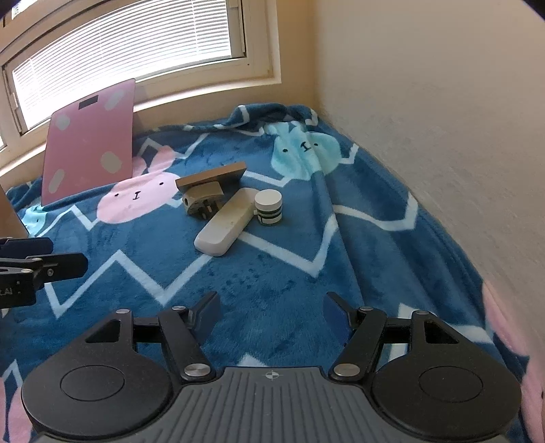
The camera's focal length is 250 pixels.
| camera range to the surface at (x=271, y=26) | 41.7 cm |
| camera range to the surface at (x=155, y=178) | 40.5 cm |
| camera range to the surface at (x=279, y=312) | 21.6 cm |
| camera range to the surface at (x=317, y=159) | 36.7 cm |
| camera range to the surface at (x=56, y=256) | 12.6 cm |
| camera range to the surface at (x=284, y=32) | 39.8 cm |
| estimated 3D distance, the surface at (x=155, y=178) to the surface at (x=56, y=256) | 30.7 cm |
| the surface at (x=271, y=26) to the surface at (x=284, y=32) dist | 5.3 cm |
